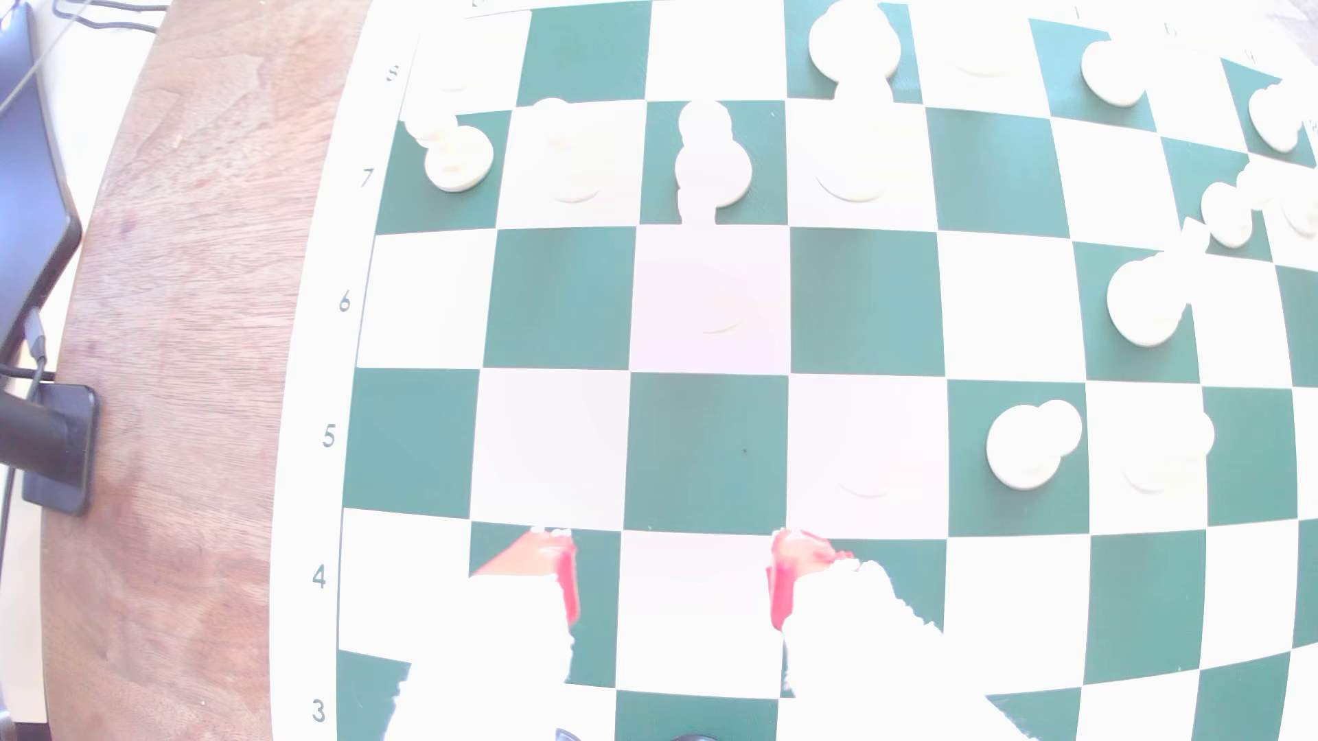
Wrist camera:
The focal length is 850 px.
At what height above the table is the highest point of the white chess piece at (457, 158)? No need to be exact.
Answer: 1 inch.
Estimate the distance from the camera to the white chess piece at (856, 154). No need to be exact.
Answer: 8 inches.
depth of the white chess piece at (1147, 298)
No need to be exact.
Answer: 7 inches.
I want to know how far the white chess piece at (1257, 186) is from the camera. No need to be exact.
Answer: 7 inches.
